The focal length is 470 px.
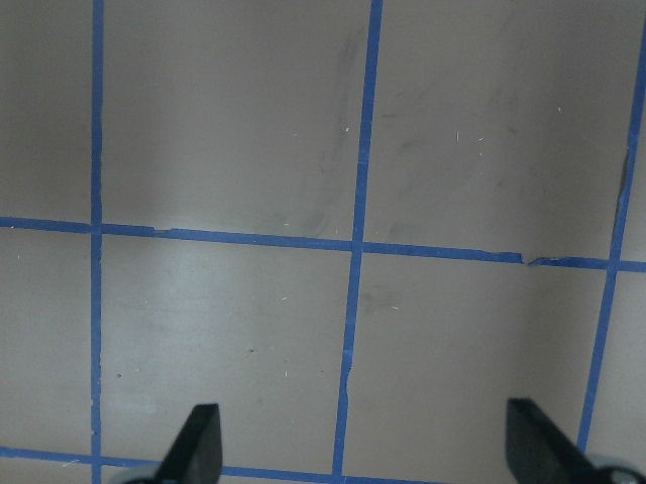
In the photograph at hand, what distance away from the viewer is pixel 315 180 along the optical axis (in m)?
0.43

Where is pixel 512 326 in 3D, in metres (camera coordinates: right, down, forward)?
(0.178, 0.078, 0.444)

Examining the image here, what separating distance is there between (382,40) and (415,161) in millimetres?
109

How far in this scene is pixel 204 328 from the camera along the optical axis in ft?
1.48

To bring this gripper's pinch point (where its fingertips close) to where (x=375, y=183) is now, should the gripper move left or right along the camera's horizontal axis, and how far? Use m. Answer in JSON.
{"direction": "right", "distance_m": 0.035}

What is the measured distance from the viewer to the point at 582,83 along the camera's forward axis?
0.41 metres

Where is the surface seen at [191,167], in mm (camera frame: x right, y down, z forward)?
(-121, -69, 427)

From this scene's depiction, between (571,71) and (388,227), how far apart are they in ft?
0.69

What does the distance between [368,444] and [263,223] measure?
0.796 ft

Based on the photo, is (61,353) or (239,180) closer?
(239,180)

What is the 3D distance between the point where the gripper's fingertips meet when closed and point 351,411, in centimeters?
31.9

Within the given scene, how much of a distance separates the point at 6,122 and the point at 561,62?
19.58 inches

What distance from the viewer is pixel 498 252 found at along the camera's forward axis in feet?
1.42

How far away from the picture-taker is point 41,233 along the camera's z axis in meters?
0.44

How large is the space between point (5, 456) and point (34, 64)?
389 mm

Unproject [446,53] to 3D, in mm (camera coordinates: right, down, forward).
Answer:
(106, -166, 407)

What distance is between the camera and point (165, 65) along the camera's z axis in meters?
0.41

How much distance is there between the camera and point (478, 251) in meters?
0.43

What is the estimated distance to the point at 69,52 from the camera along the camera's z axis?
1.352ft

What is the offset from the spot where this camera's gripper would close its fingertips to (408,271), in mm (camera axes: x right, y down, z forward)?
(66, -32, 277)

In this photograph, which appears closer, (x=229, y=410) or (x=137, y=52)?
(x=137, y=52)

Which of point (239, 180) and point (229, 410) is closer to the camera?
point (239, 180)

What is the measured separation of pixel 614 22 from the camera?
1.312 feet

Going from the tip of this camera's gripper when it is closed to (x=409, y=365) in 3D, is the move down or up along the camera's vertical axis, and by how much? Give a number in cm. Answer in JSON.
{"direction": "down", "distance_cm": 6.0}

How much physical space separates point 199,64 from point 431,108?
20.9 centimetres
